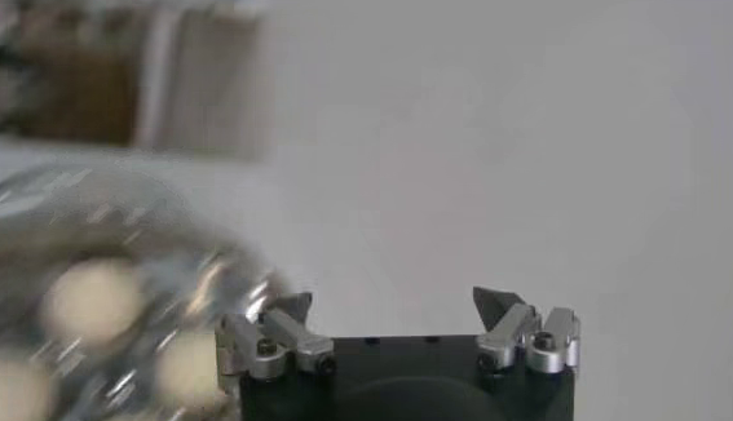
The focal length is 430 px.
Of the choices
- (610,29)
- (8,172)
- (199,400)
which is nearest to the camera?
(199,400)

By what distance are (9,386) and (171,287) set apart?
15.3 cm

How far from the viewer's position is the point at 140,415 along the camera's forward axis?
0.35 m

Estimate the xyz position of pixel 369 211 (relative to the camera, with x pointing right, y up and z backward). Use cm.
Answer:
(0.5, -0.1, -67.2)

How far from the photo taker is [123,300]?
0.41m

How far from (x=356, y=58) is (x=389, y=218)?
0.27 meters

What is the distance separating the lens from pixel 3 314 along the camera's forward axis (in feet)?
1.24

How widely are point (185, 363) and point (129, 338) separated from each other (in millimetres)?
76

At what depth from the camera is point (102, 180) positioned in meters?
0.76

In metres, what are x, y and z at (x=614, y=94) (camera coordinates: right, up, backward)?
(0.253, 0.118, -0.420)

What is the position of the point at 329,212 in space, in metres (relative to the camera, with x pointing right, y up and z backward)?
(-0.066, -0.003, -0.760)

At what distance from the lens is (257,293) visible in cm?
42.7

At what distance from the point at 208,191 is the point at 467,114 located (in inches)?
21.61

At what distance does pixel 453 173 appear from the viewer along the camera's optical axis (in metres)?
0.55

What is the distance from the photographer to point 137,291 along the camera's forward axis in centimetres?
44.3

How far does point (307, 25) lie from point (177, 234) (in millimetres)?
522

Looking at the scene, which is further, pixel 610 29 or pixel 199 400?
pixel 610 29

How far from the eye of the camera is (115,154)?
0.83 metres

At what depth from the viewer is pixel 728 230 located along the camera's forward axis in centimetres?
36.2

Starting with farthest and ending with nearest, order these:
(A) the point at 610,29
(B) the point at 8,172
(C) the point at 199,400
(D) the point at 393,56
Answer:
(B) the point at 8,172, (D) the point at 393,56, (A) the point at 610,29, (C) the point at 199,400

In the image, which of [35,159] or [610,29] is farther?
[35,159]

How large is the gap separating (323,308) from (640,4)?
0.60 meters

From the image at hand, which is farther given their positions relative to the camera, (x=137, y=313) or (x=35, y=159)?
(x=35, y=159)
